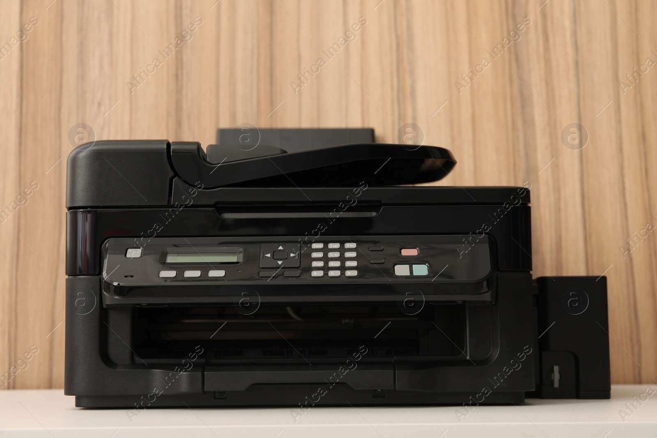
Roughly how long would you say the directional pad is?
3.4 cm
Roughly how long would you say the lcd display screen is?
6.0 cm
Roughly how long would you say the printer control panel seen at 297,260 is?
32.7 cm
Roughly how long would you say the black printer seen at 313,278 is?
47.1 cm
